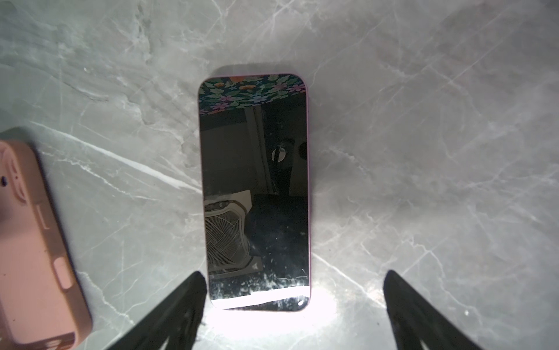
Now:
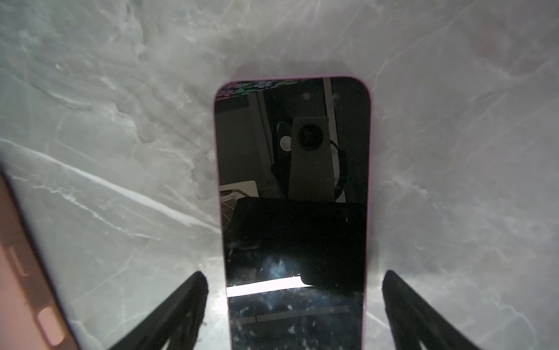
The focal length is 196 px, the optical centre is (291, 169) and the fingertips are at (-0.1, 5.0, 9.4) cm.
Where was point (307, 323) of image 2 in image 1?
[266, 259]
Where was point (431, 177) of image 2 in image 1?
[356, 146]
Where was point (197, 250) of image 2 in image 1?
[184, 208]
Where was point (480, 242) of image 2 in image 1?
[395, 195]
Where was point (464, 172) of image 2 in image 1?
[379, 142]
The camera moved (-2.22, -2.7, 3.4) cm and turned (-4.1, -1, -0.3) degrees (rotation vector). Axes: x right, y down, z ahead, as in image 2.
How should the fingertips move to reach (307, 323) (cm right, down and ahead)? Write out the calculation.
Match in image 1: (266, 259)
Lens distortion: small
Without the rotation = (266, 259) rotated by (4.1, 1, 0.3) degrees = (270, 242)
Shift in y = 242 - 323 = -81 px
Pixels from centre = 242 - 169 = 73 px
Depth = (focal length × move down - pixels from centre × move ahead) / shift = (196 × (-2.7) - 73 × 3.4) / (-81) = (-529.2 - 248.2) / (-81) = -777.4 / (-81) = 9.6 cm
Right of the camera ≈ 0.7 cm
Down from the camera ≈ 7.1 cm
From the fingertips = (right, down, depth) - fingertips = (0.7, 7.1, 9.6) - (-0.1, 5.0, 9.4) = (0.8, 2.1, 0.2) cm
Would the fingertips close on that exact spot? no
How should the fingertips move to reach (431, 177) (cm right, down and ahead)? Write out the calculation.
Match in image 1: (356, 146)
Lens distortion: small
Without the rotation = (356, 146) rotated by (4.1, 1, 0.3) degrees = (361, 132)
Shift in x = 361 - 431 = -70 px
Pixels from centre = 361 - 291 = 70 px
Depth = (focal length × move right - pixels from centre × move ahead) / shift = (196 × (-2.22) - 70 × 3.4) / (-70) = (-435.12 - 238) / (-70) = -673.12 / (-70) = 9.6 cm
Right of the camera = (x - centre x) × depth / focal length = (431 - 291) × 9.6 / 196 = 6.9 cm
Down from the camera = (y - centre y) × depth / focal length = (177 - 169) × 9.6 / 196 = 0.4 cm
From the fingertips = (right, down, depth) - fingertips = (6.9, 0.4, 9.6) - (-0.1, 5.0, 9.4) = (7.0, -4.6, 0.2) cm
Would the fingertips close on that exact spot? no
